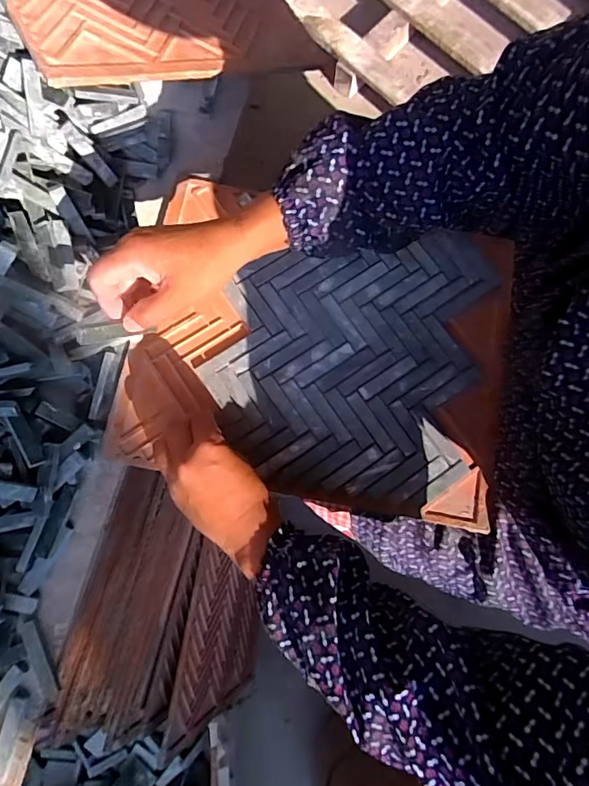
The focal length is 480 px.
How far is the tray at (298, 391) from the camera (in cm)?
45.7
